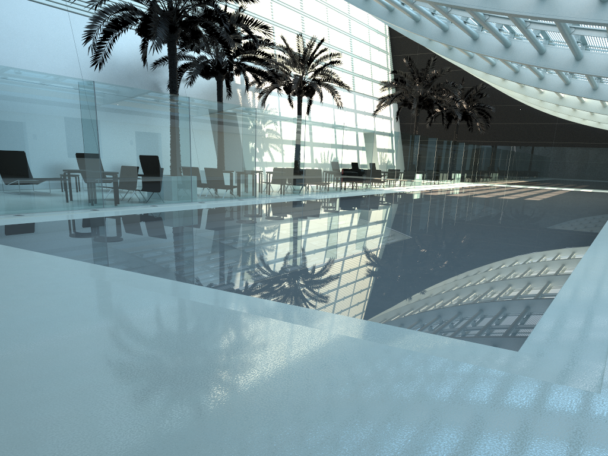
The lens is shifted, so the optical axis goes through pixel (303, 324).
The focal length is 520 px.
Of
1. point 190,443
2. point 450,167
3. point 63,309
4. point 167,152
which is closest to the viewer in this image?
point 190,443

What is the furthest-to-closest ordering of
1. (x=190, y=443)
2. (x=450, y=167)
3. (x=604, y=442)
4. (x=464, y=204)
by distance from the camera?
(x=450, y=167), (x=464, y=204), (x=604, y=442), (x=190, y=443)

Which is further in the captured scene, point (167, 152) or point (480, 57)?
point (480, 57)

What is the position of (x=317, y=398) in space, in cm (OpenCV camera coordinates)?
(8, 40, 284)

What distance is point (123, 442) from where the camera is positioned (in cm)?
233

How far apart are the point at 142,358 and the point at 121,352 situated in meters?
0.19

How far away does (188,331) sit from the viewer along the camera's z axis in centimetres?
383

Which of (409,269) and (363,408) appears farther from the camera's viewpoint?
(409,269)

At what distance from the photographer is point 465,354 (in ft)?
12.0

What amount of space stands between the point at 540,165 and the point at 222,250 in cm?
3460

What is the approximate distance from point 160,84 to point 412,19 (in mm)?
10379

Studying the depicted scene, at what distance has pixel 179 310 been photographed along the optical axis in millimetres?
4313

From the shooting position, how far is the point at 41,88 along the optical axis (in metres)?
10.1

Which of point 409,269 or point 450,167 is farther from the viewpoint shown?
point 450,167

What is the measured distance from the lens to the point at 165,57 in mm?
19592

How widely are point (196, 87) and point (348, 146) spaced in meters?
7.34

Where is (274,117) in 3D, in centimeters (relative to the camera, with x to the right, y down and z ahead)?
(-95, -656, 1640)

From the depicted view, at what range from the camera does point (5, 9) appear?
1570 centimetres

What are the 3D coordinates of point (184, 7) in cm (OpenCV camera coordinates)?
(-331, -877, 1433)

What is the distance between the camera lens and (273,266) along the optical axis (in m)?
6.45

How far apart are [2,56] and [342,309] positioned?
1647 centimetres

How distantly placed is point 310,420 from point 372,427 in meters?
0.31

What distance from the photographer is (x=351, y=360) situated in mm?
3386
